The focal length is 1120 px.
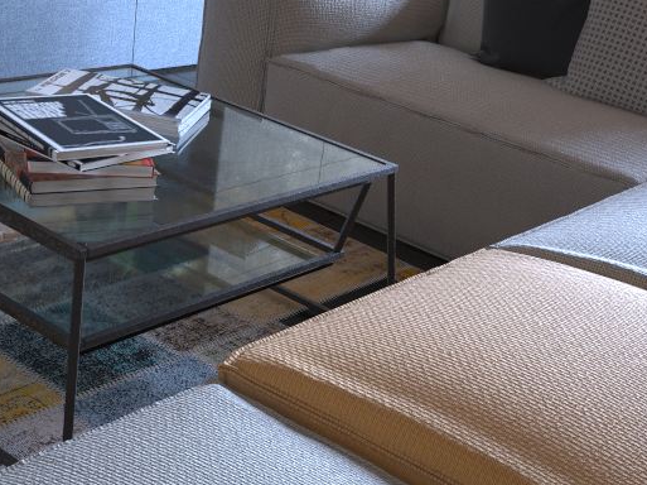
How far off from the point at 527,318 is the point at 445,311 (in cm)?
12

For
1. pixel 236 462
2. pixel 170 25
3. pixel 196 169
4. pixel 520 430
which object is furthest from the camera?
pixel 170 25

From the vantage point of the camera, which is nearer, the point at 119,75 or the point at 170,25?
the point at 119,75

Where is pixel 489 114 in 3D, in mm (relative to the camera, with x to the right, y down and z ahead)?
(407, -312, 2725)

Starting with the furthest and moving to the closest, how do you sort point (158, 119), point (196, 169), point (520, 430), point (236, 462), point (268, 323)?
point (268, 323), point (158, 119), point (196, 169), point (520, 430), point (236, 462)

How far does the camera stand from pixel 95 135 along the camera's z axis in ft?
5.74

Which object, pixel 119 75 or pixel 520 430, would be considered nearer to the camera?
pixel 520 430

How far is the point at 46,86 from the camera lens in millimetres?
2186

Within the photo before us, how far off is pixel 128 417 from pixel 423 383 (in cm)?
36

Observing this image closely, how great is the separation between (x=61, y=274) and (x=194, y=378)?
31 centimetres

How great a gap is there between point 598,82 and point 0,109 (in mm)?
1659

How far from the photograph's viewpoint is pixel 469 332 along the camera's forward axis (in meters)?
1.51

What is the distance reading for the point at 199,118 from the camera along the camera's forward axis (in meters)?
2.25

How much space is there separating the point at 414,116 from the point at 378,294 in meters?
1.15

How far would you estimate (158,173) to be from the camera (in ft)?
5.85

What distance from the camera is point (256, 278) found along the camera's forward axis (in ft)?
6.64

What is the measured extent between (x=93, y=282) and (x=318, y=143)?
53 cm

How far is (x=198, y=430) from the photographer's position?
128 centimetres

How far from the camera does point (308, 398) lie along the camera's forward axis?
4.55 feet

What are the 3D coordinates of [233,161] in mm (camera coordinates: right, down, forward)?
(-161, -147, 2033)

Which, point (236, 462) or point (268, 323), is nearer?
point (236, 462)

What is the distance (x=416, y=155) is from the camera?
278 centimetres

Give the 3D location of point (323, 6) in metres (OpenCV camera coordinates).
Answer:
(0.00, -0.64, 3.07)
